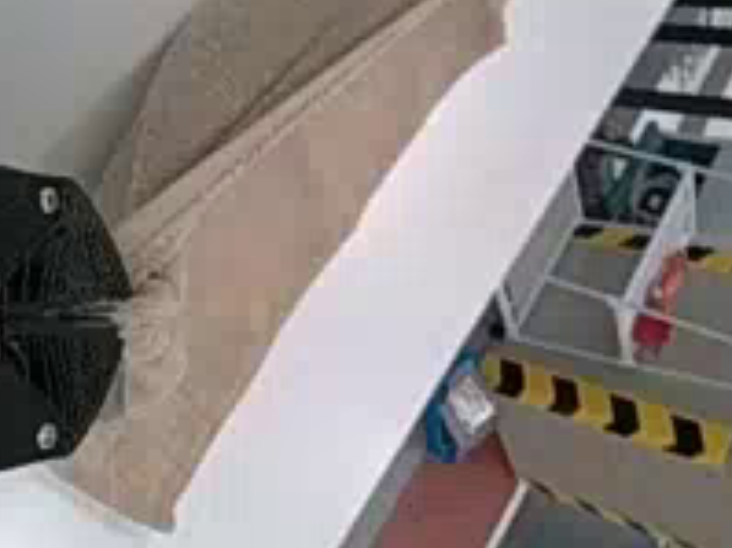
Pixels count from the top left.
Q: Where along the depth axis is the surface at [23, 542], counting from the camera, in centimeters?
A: The camera is 37.7 cm from the surface at [23, 542].
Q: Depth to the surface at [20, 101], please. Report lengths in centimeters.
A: Approximately 33.2 cm.
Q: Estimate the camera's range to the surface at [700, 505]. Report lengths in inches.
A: Somewhere near 95.9 in.
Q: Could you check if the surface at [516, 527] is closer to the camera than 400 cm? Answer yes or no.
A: Yes
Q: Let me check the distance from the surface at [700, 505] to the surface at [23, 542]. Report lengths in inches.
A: I'd say 97.0 in.
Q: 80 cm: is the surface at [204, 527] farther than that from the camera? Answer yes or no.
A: No
